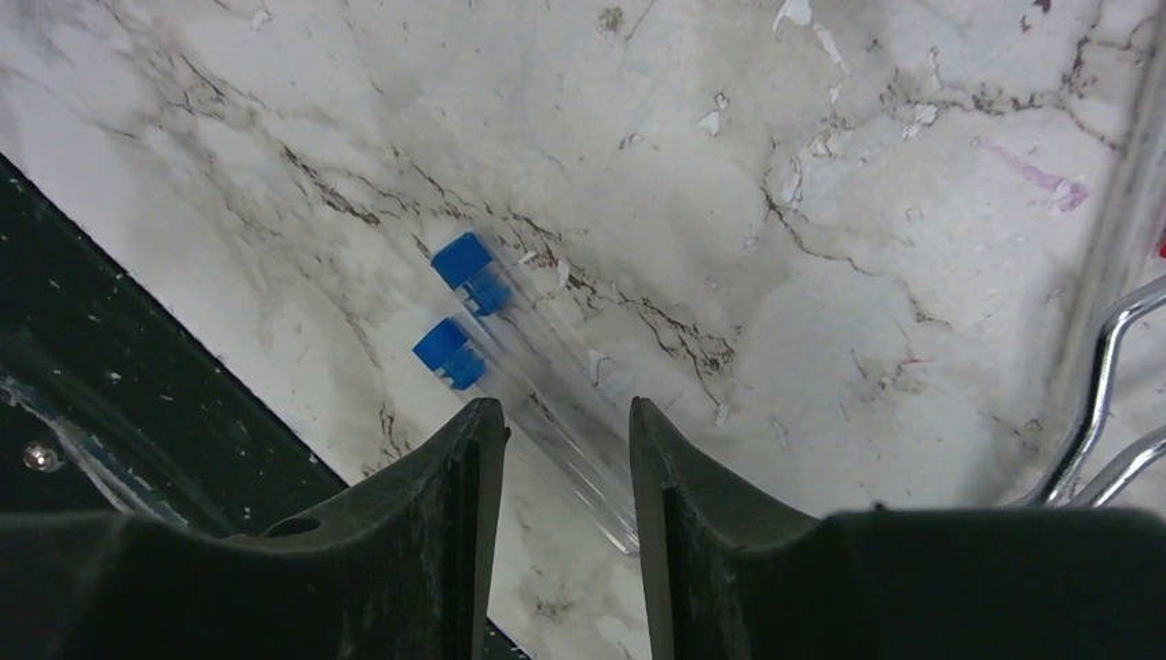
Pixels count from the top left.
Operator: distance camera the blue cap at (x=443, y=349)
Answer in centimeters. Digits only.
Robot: 15.6
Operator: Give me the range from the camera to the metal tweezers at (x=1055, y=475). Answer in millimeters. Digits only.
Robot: 141
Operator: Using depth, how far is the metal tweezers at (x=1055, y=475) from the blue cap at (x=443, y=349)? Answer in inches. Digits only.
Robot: 6.0
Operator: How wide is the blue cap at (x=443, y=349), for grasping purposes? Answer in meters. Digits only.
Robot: 0.012
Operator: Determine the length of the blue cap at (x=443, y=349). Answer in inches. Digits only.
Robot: 0.7
